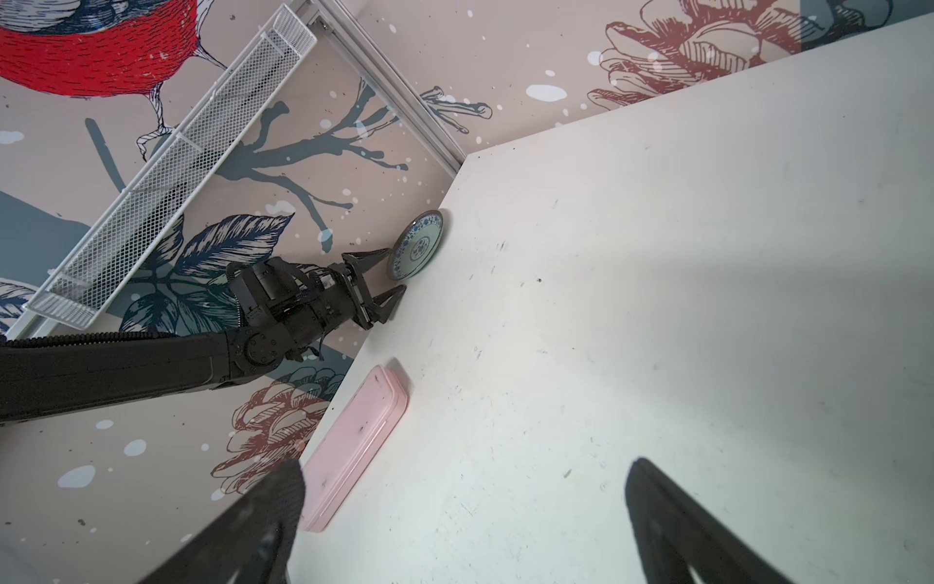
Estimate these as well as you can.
Sideways adjustment for the pink case near <353, 451>, in mm? -> left 137
Would the pink case near <353, 451> remain out ahead of the end effector after it moves 400 mm forward? Answer yes or no. -> No
